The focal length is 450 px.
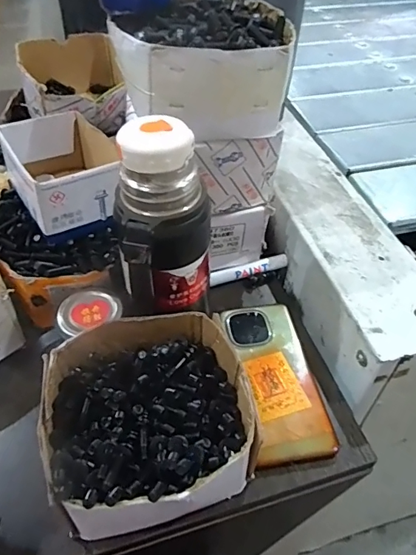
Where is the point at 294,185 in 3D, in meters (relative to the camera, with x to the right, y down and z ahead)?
(0.105, -0.111, 0.547)

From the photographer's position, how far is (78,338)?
14.80 inches

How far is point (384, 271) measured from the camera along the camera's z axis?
1.491 feet

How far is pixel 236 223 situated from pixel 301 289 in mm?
108

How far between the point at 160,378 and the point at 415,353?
21.8 cm

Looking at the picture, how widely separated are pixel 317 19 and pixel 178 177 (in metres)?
0.844

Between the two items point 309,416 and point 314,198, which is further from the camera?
point 314,198

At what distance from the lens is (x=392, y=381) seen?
0.417 meters

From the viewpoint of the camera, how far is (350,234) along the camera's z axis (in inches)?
19.29

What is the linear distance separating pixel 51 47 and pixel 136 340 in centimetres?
48.2

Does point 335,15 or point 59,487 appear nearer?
point 59,487

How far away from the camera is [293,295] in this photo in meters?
0.535

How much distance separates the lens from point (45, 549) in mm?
334

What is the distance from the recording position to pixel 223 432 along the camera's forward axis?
34.7cm

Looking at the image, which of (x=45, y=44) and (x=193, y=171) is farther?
(x=45, y=44)

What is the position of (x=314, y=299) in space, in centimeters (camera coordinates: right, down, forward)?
(11.3, 2.3, 48.0)

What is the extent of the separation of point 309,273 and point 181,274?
175 millimetres

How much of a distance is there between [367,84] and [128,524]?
0.743 m

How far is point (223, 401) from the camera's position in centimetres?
37.1

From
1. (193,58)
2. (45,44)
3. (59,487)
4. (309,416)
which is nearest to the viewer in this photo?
(59,487)

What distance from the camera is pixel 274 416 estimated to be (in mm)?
400

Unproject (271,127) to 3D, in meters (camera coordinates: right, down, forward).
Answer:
(0.058, -0.136, 0.411)

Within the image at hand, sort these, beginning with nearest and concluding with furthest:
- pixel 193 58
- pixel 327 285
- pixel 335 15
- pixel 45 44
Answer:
pixel 193 58 → pixel 327 285 → pixel 45 44 → pixel 335 15
